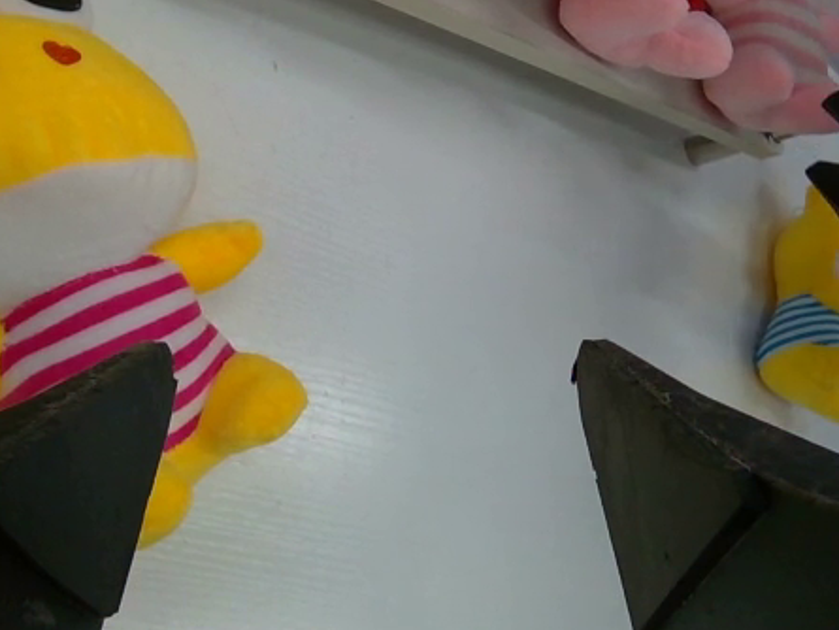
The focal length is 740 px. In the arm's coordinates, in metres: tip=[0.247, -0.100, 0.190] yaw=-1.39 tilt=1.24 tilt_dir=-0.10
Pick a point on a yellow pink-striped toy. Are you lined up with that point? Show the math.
Yellow pink-striped toy: pixel (21, 227)
Going straight down, the gripper lands at: (103, 409)
Gap right in the image ~ -0.049 m
Gap up in the image ~ 0.047 m
Image right, in the arm's axes = (cos(yaw), sin(yaw)) = (cos(-1.39), sin(-1.39)) = (0.180, -0.984)
Image up, in the arm's axes = (-sin(yaw), cos(yaw)) = (0.984, 0.180)
Move = gap right * image right + gap up * image up = -0.049 * (0.180, -0.984) + 0.047 * (0.984, 0.180) = (0.037, 0.057) m
Goal = tip + move = (0.247, -0.100) + (0.037, 0.057) = (0.284, -0.043) m
Length of the move = sqrt(0.037**2 + 0.057**2) = 0.068 m
Lined up (within 0.02 m)? 0.068 >= 0.02, so no
